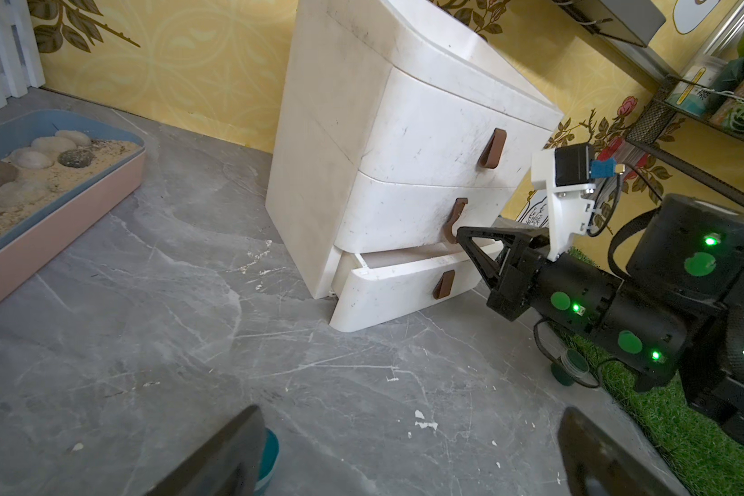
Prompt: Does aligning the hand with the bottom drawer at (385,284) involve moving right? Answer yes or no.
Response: No.

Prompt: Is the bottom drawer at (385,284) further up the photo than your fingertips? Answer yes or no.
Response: Yes.

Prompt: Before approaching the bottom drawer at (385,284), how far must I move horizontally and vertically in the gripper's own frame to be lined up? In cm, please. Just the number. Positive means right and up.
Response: -2.2, -7.2

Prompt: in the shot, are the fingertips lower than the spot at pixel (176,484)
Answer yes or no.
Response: No.

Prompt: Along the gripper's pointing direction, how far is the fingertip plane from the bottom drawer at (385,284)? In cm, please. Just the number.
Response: 18.9

